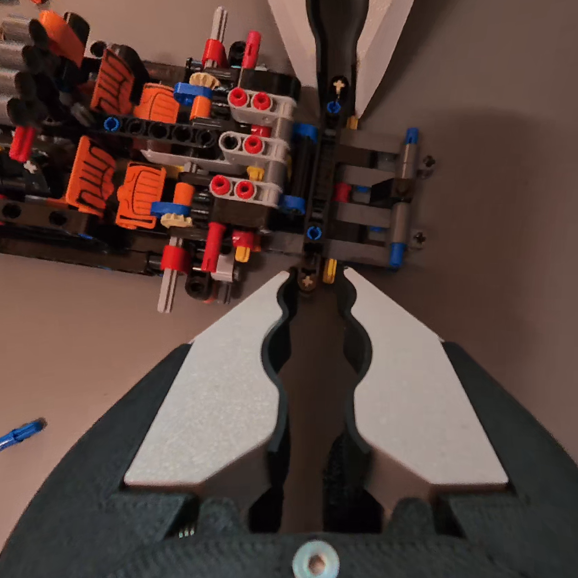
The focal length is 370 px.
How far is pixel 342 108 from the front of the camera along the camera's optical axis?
15.2 cm

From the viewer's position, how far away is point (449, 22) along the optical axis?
6.64 inches

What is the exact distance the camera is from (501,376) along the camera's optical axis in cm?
14.5

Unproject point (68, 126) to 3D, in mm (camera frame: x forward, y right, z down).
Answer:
(134, -73, -54)

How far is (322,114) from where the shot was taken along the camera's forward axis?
0.151 m

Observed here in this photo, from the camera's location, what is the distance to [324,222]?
0.141m

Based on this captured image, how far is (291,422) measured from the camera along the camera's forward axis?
148 millimetres

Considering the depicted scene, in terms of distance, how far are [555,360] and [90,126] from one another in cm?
19.7

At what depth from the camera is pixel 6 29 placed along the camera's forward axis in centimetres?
11.5

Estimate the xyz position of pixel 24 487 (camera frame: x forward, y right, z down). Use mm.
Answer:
(151, -102, 79)

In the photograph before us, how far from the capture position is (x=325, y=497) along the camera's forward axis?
5.60 inches

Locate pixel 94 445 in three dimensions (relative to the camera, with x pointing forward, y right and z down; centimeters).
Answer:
(7.1, -3.6, 3.0)

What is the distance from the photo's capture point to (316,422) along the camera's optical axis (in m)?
0.147

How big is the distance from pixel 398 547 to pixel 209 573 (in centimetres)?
2.6
